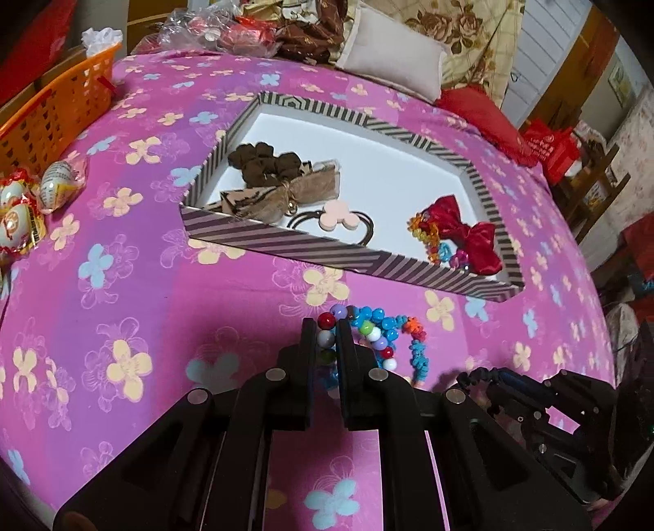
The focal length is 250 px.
Compute the depth of the red bow located at <466, 232> in camera coordinates. Don't use digits. Twenty-four centimetres
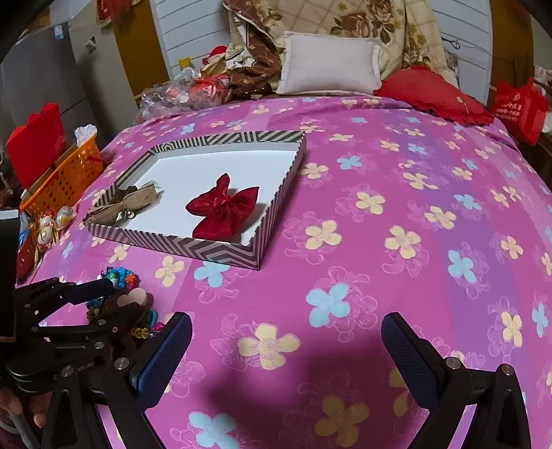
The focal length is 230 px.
Compute the depth of the red bow located at <224, 210> in camera coordinates. Don't use digits. Twenty-four centimetres
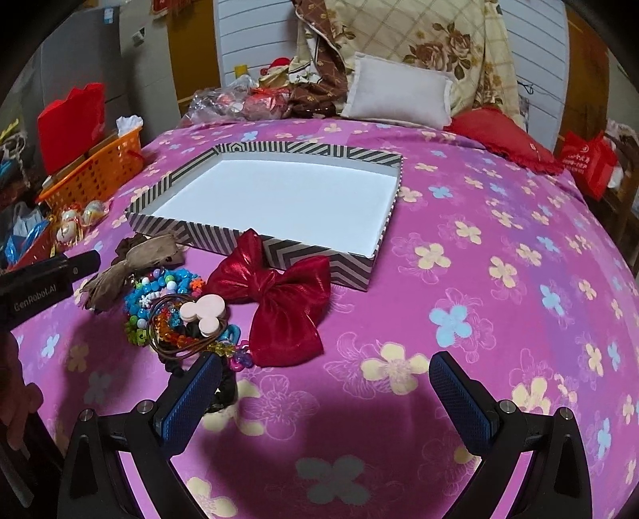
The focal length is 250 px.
Compute the depth of the pink mouse-shaped clip located at <205, 313> in camera coordinates. Don't use digits. Sixteen centimetres
